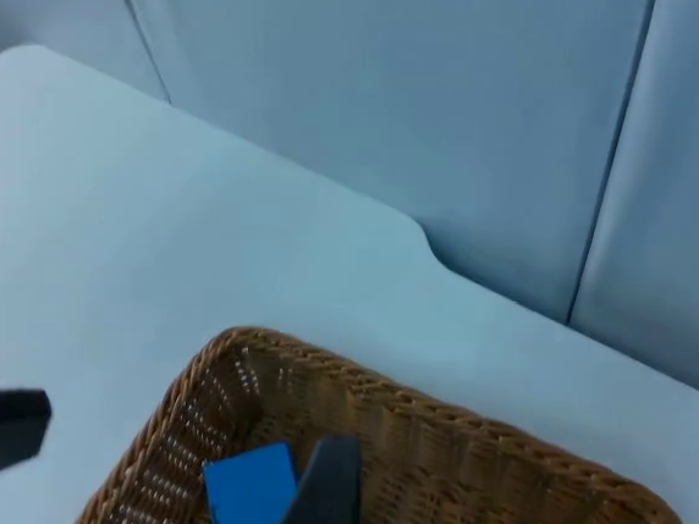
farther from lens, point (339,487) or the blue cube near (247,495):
The blue cube near (247,495).
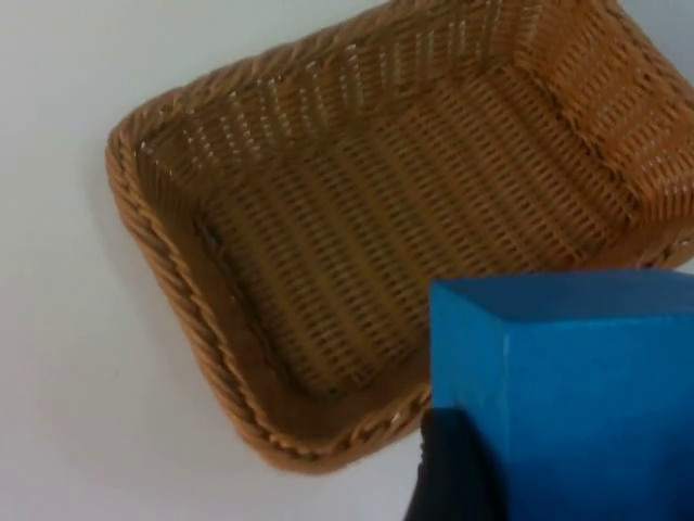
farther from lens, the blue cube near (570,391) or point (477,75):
Point (477,75).
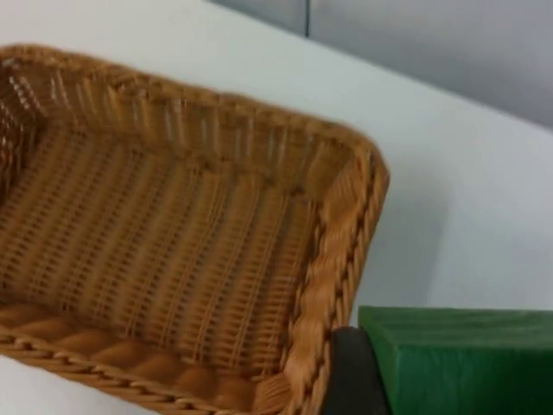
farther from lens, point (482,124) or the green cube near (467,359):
Point (482,124).
